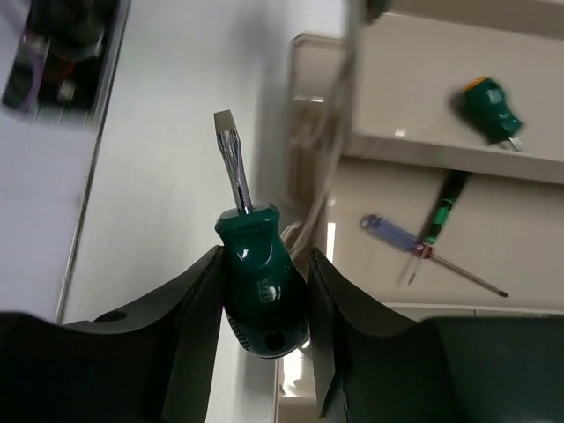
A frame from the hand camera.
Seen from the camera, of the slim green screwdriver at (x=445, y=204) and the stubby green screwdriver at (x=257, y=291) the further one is the slim green screwdriver.
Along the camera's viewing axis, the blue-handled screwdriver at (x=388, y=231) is 34.0 cm out.
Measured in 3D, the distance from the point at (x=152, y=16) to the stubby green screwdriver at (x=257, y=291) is 53.1 cm.
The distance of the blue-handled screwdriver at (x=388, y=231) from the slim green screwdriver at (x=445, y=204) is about 7.0 cm.
